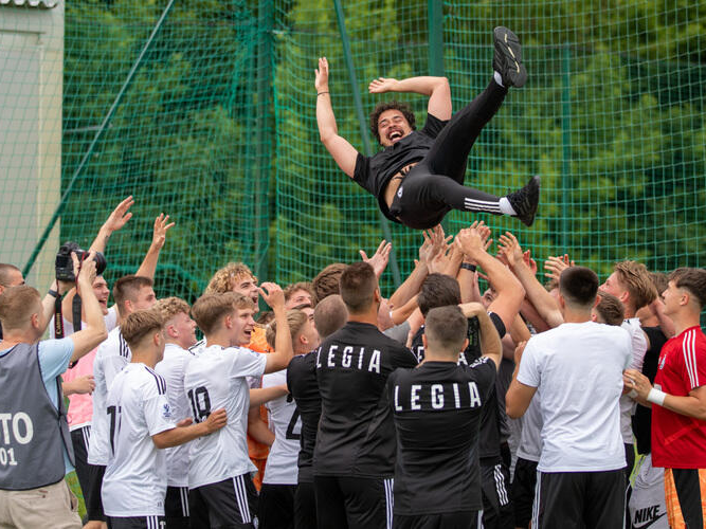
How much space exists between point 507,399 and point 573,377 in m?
0.49

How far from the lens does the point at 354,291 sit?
9.54 m

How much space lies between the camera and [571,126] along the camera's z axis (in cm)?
2752

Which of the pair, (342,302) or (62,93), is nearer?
(342,302)

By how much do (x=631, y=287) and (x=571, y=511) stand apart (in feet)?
6.90

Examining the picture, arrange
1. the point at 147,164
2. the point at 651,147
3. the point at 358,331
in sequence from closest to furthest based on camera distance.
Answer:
the point at 358,331 < the point at 147,164 < the point at 651,147

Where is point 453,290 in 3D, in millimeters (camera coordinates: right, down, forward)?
(501, 129, 9379)

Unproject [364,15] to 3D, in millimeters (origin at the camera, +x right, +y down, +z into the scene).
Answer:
(166, -3562, 26906)

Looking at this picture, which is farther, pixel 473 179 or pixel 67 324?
pixel 473 179

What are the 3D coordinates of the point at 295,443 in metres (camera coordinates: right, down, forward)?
(-0.34, 1.06, 11.09)

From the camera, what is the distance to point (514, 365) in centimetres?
1158

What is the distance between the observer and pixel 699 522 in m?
10.3

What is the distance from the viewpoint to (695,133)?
2722 cm

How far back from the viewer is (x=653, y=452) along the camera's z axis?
1067cm

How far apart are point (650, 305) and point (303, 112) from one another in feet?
42.0

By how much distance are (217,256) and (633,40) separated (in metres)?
10.7

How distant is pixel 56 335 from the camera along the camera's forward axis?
10.8 metres

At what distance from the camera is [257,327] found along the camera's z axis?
12952 millimetres

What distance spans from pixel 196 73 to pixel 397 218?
10.7 metres

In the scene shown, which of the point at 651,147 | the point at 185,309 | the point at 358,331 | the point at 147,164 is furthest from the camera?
the point at 651,147

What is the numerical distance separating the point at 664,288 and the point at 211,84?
11.5 meters

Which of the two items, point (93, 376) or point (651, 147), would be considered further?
point (651, 147)

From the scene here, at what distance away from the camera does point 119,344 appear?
449 inches
